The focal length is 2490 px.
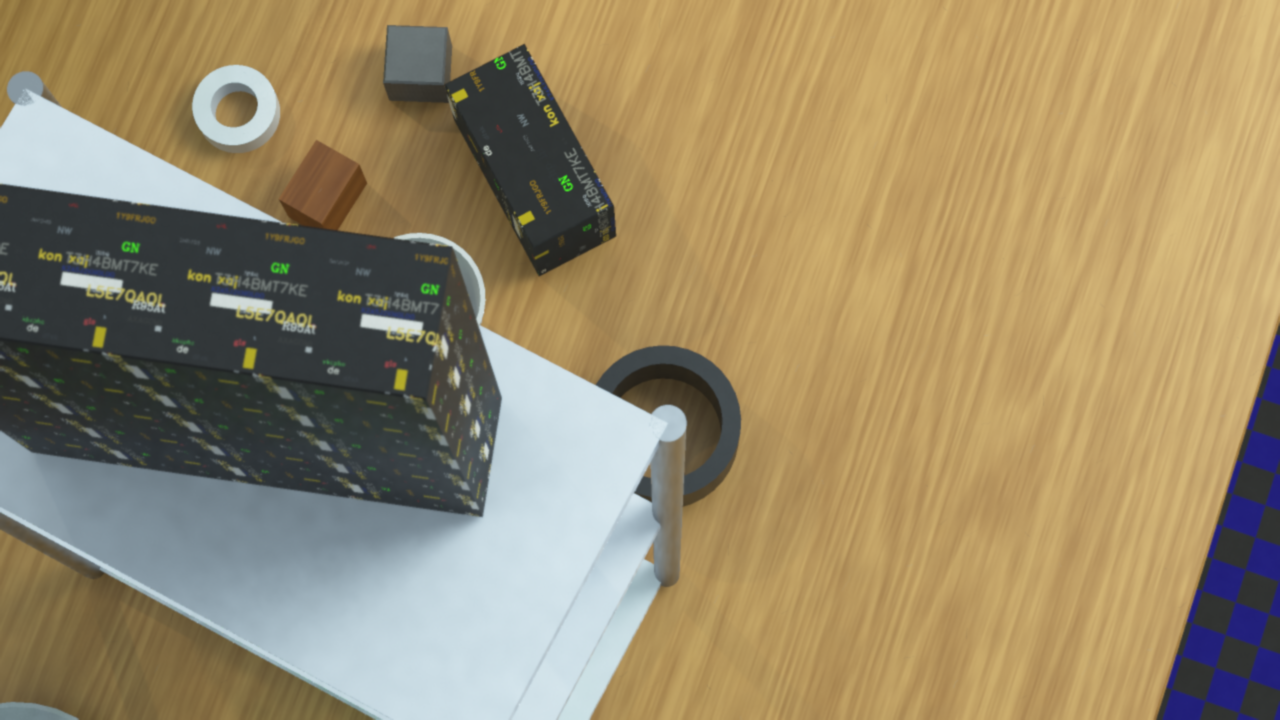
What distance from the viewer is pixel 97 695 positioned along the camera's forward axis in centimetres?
161.8

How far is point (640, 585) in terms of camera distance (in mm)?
1614

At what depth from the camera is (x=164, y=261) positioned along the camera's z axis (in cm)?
85.3

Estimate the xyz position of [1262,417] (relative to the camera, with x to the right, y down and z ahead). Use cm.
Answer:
(58.1, 5.4, 232.6)

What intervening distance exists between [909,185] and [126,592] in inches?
23.13

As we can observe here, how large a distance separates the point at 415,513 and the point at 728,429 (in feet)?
1.718

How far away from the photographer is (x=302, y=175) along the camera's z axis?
5.393ft

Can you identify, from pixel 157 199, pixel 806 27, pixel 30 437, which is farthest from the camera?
pixel 806 27

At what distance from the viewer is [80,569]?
158.8 centimetres

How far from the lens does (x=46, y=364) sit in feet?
2.893

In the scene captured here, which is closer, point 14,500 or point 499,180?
point 14,500

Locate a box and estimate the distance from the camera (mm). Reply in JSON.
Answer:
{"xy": [532, 159], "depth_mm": 1610}

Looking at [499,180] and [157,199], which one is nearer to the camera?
[157,199]

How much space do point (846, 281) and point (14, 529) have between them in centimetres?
57.5

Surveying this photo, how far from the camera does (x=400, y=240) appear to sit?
85.3cm

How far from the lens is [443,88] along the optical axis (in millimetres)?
1669

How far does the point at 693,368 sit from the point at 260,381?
0.776m

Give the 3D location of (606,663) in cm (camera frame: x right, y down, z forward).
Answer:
(-2.2, 19.5, 160.4)
